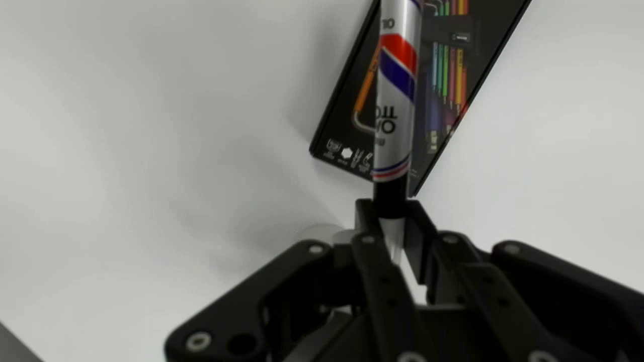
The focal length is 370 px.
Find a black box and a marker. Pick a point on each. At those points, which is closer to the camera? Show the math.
Black box: at (468, 25), depth ≈ 25.4 cm
Marker: at (392, 96), depth ≈ 14.3 cm
Comparison: 14.3 < 25.4
Closer to the camera: marker
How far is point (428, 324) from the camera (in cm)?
9.1
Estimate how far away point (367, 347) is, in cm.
8.3
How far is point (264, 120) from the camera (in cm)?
31.2
